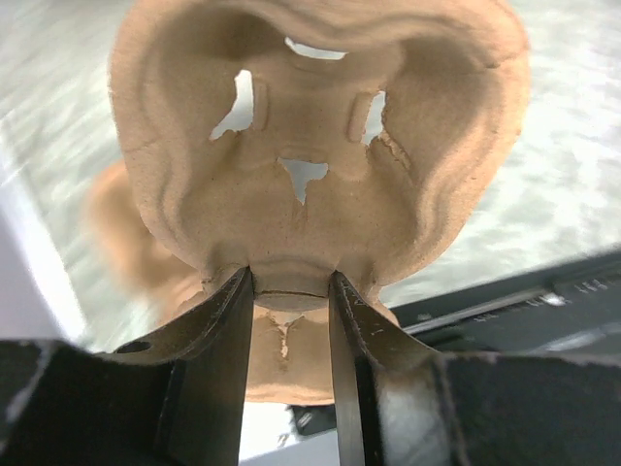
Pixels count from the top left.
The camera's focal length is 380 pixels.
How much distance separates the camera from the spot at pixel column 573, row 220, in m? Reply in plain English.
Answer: The camera sees the spot at pixel column 573, row 220 at a depth of 0.398 m.
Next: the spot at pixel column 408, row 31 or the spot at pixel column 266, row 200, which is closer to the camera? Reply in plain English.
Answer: Looking at the spot at pixel column 408, row 31 and the spot at pixel column 266, row 200, what sits nearer the lens is the spot at pixel column 408, row 31.
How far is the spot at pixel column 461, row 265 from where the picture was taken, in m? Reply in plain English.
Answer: The camera's distance to the spot at pixel column 461, row 265 comes out to 0.387 m.
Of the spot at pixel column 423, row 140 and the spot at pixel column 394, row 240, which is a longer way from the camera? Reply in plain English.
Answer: Between the spot at pixel column 423, row 140 and the spot at pixel column 394, row 240, the one lying at greater depth is the spot at pixel column 394, row 240.
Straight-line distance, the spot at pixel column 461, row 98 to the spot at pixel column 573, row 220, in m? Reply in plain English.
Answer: The direct distance between the spot at pixel column 461, row 98 and the spot at pixel column 573, row 220 works out to 0.383 m.
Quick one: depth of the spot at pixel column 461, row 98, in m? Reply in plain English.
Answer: Measured from the camera, the spot at pixel column 461, row 98 is 0.100 m away.
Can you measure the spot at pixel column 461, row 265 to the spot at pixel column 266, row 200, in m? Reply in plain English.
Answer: The Euclidean distance from the spot at pixel column 461, row 265 to the spot at pixel column 266, row 200 measures 0.299 m.
